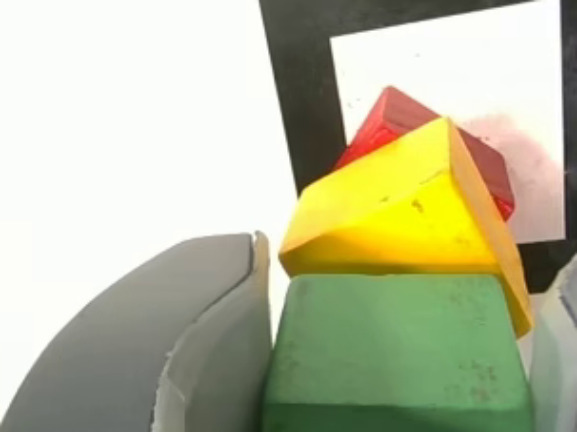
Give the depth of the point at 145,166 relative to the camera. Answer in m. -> About 0.242 m.
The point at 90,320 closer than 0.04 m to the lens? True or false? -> False.
